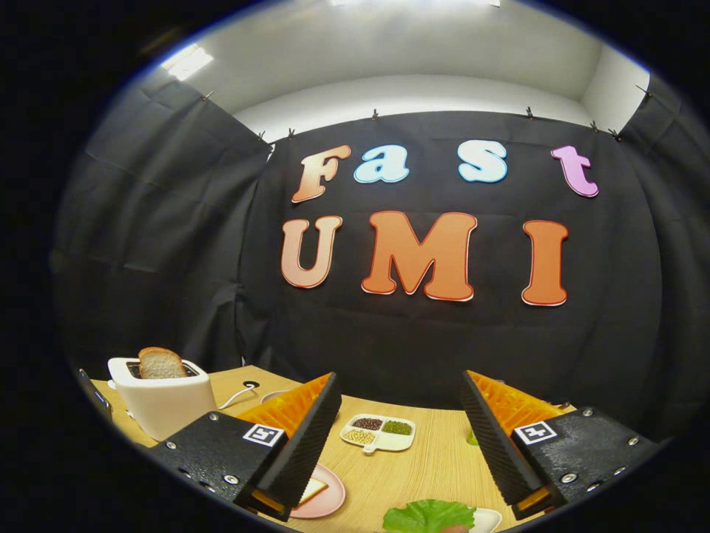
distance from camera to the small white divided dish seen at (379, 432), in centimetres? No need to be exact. 41 cm
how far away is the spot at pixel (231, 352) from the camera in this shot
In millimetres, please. 1062 mm
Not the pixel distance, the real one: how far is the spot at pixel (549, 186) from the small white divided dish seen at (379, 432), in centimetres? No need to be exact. 102 cm
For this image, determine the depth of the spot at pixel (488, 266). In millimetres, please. 672 mm
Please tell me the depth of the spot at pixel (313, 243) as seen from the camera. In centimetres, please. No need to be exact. 102 cm
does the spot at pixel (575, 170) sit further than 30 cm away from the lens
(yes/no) yes
